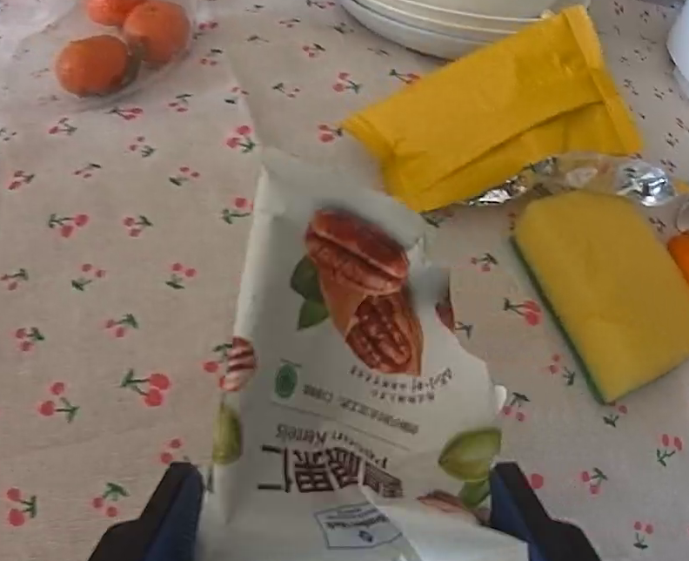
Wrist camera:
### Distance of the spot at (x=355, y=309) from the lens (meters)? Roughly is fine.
0.12 m.

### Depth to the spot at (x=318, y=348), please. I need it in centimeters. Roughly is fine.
11 cm.

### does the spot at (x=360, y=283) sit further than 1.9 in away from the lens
Yes.

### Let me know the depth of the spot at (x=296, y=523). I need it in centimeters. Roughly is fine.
10 cm.

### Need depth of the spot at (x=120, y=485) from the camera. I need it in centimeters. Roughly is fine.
16 cm.

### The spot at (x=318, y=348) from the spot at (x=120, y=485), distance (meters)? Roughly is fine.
0.10 m.

